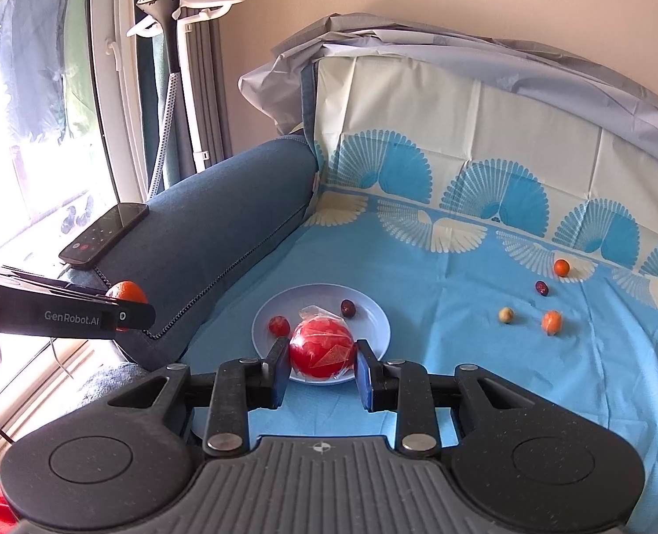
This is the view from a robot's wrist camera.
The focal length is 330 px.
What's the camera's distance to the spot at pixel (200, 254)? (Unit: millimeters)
484 mm.
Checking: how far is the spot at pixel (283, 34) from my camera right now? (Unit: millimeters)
862 mm.
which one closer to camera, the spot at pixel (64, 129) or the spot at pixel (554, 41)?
The spot at pixel (554, 41).
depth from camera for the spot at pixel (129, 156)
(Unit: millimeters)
1028 mm.
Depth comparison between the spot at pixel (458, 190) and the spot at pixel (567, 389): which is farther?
The spot at pixel (458, 190).
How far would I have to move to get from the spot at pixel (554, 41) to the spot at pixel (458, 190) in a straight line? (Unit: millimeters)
528 mm.
